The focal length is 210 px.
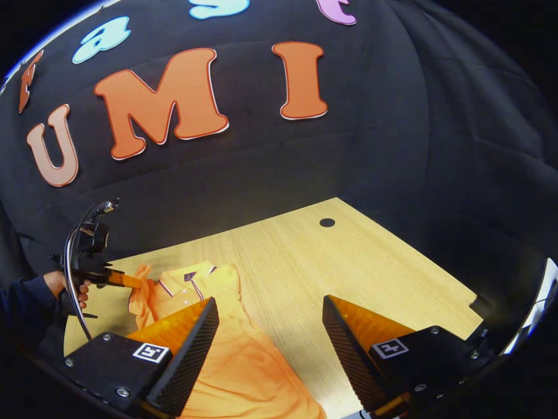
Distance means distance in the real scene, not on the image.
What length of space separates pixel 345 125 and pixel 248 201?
42.7 cm

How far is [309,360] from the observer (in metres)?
0.258

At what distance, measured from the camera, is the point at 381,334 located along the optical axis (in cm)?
8.3

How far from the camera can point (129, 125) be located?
1.282ft

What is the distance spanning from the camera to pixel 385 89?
21.35 inches

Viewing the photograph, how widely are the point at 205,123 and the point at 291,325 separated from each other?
555 mm

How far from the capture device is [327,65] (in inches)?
18.49

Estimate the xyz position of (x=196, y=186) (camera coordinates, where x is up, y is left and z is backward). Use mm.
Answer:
(75, 235, -565)

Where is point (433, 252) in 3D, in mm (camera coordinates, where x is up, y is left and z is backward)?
(-234, -762, -804)

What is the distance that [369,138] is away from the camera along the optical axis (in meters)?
0.645

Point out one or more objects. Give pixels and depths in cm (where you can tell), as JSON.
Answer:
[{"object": "shirt", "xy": [243, 366], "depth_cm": 25.0}, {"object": "black booth cloth", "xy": [399, 132], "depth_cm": 62.8}, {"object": "raised sleeve", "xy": [142, 289]}]

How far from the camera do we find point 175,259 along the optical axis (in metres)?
0.562

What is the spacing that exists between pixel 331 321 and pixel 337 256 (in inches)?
15.78

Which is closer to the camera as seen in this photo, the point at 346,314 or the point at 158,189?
the point at 346,314

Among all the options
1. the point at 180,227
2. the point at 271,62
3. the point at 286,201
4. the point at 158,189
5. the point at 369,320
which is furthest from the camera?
the point at 286,201

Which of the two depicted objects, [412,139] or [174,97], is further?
[412,139]

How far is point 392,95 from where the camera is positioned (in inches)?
21.80

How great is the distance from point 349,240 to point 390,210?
0.404 meters
